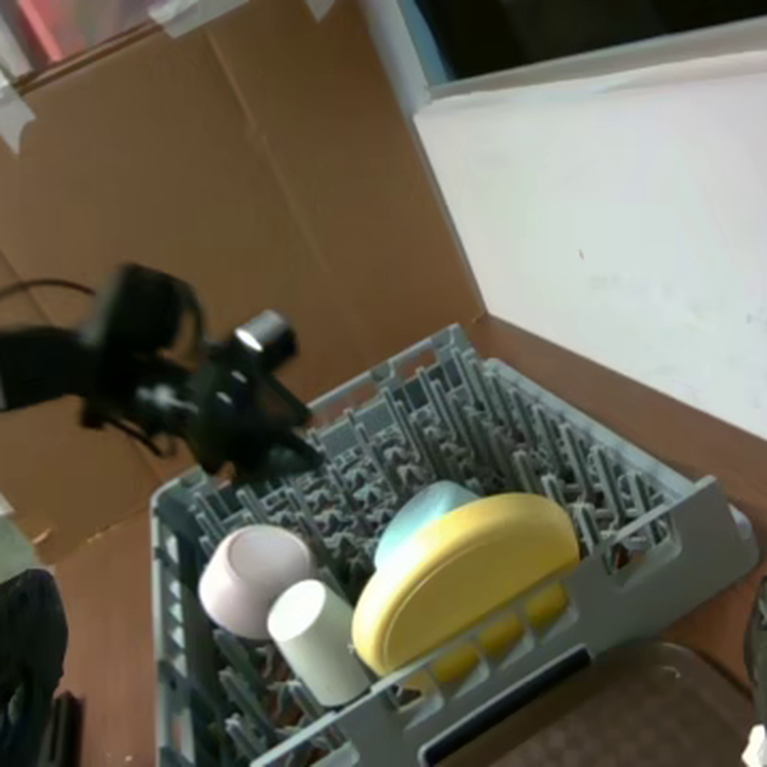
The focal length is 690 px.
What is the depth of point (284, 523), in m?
0.870
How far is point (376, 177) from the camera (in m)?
1.047
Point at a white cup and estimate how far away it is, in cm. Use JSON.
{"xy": [263, 557], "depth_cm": 67.0}
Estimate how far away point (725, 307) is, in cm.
63.5
